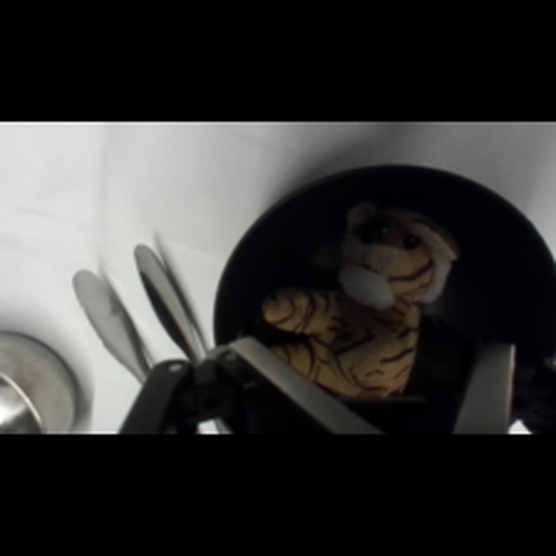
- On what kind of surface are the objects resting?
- The objects are resting on a plain white or pale grey surface that resembles a tablecloth.
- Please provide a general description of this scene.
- A striped plush tiger lies in a round black dish, with the jaws of a gripper reaching in from the bottom of the view. To the left are two slender metallic objects resembling cutlery, and part of a round metallic item is visible at the left edge.
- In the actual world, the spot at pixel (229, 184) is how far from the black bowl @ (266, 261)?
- Close to 6.2 cm.
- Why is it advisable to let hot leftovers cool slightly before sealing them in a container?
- Doing so lets steam escape, which reduces the condensation that would otherwise make the food soggy.
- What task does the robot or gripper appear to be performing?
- It appears to be picking up or placing a plush toy in a dark round dish.
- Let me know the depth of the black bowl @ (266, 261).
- About 18.3 cm from the camera.
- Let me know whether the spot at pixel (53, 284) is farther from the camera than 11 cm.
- yes
